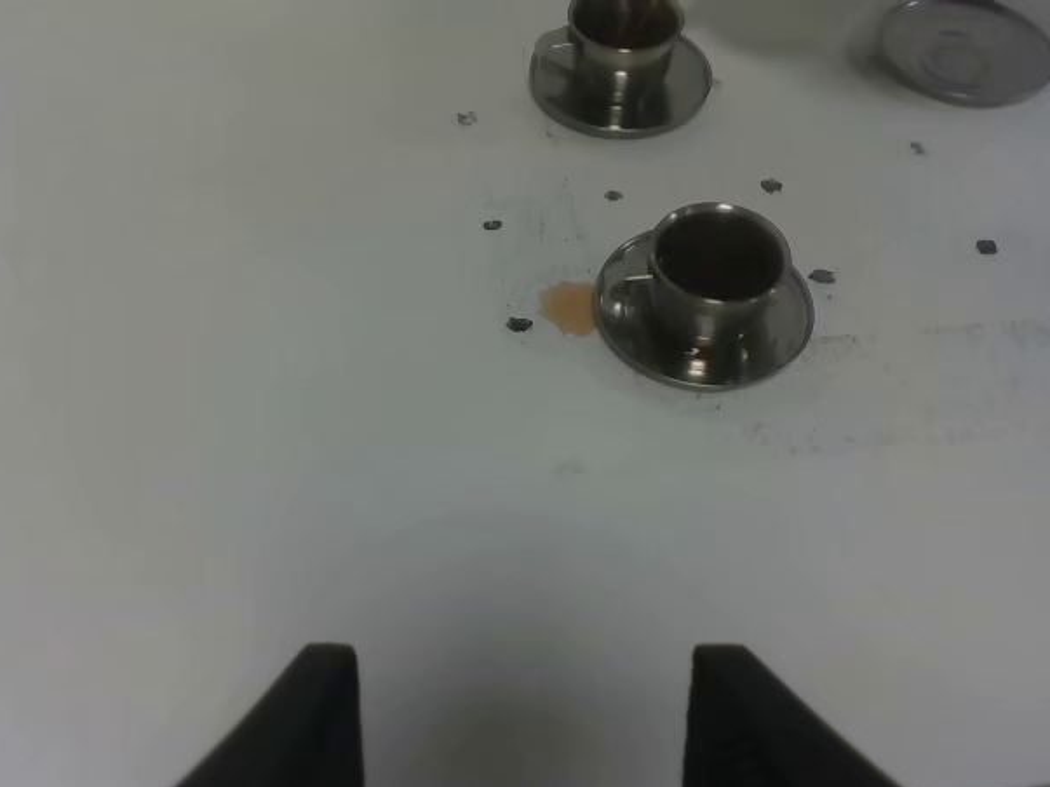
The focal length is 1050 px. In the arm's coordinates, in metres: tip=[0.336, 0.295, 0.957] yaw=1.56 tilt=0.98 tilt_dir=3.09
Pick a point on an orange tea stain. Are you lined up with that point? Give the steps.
Orange tea stain: at (570, 309)
Where the gripper would land if it went straight down: below the image
Error right in the image ≈ 0.043 m
Error up in the image ≈ 0.251 m
Image right, in the arm's axes = (cos(yaw), sin(yaw)) = (cos(1.56), sin(1.56)) = (0.011, 1.000)
Image up, in the arm's axes = (-sin(yaw), cos(yaw)) = (-1.000, 0.011)
Move = error right * image right + error up * image up = 0.043 * (0.011, 1.000) + 0.251 * (-1.000, 0.011) = (-0.251, 0.046) m
Target = tip + move = (0.336, 0.295) + (-0.251, 0.046) = (0.085, 0.341) m
Distance to move = sqrt((-0.251)^2 + 0.046^2) = 0.255 m
Lined up (within 0.02 m)? 0.255 >= 0.02, so no
